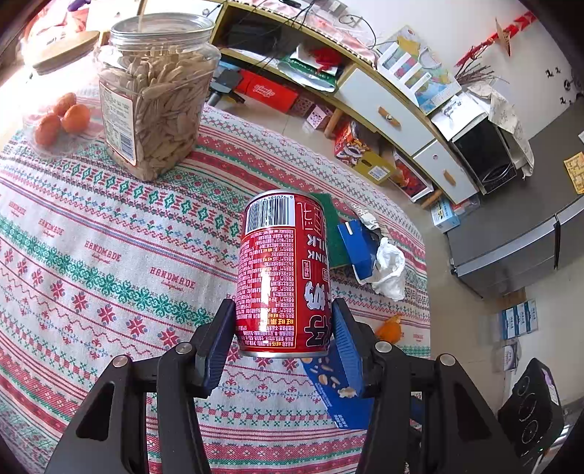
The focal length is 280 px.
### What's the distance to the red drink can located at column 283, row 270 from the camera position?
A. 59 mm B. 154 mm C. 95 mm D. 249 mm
C

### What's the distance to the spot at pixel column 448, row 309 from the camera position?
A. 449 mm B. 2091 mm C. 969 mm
C

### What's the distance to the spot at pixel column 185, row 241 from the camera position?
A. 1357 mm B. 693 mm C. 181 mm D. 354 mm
C

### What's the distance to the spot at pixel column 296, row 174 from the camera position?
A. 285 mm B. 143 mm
A

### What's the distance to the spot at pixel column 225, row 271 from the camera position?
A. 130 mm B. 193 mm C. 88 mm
B

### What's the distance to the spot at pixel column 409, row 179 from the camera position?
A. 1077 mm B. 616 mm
A

